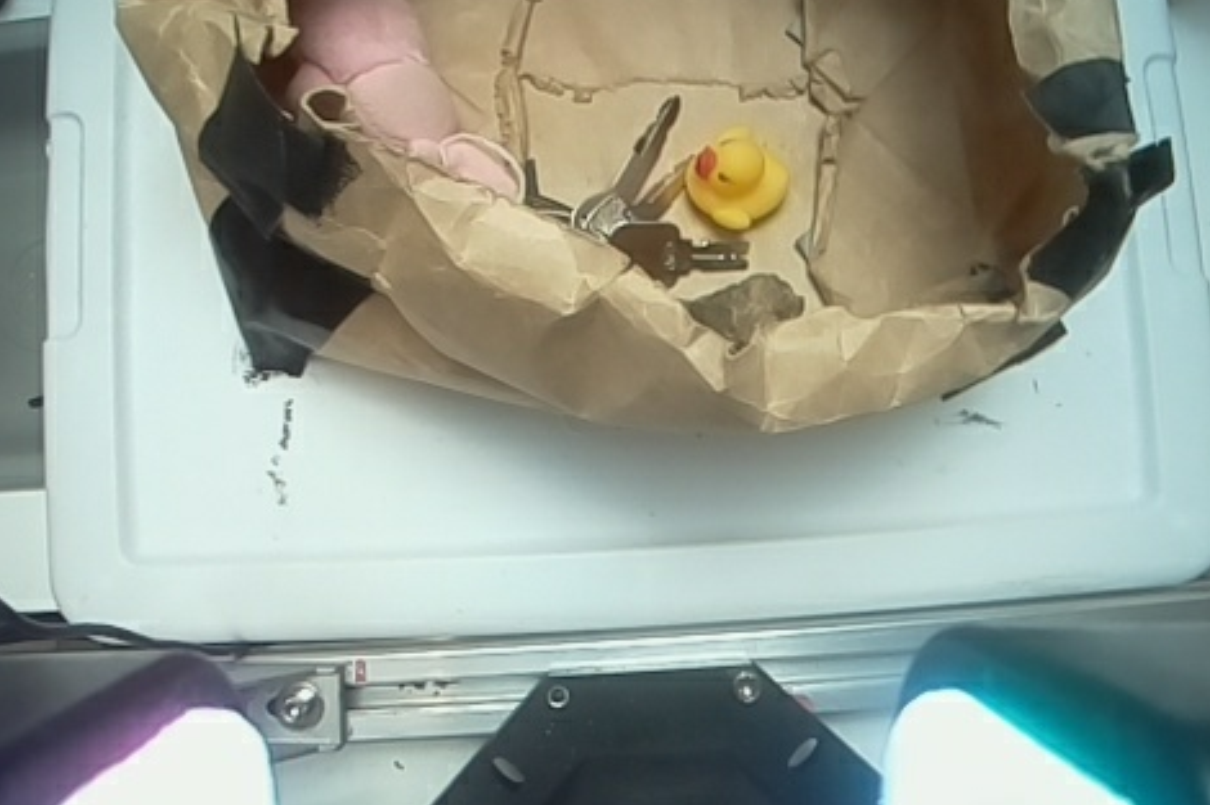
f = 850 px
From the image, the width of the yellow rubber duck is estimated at 2.9 centimeters.
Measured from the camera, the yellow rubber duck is 27.3 centimeters away.
